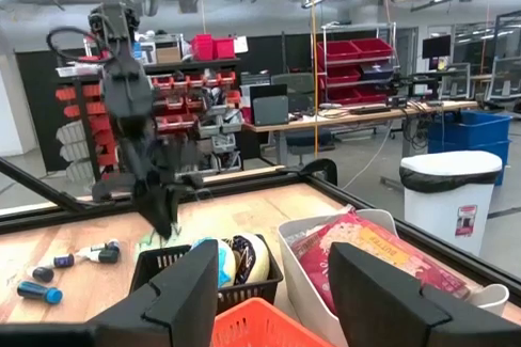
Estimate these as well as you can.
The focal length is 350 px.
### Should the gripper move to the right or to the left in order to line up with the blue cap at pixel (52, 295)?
left

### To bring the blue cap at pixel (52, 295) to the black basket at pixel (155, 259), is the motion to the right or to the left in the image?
right

